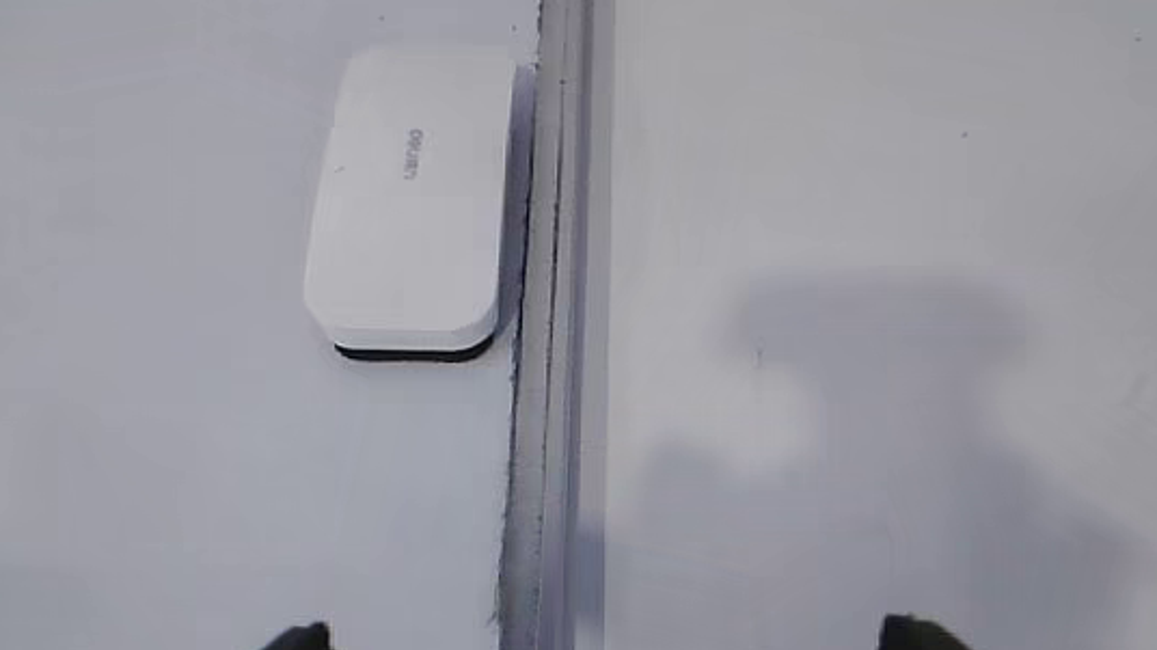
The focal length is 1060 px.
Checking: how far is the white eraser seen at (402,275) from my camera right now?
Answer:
34.2 centimeters.
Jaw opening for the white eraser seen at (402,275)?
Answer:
I'd say 6.3 centimeters.
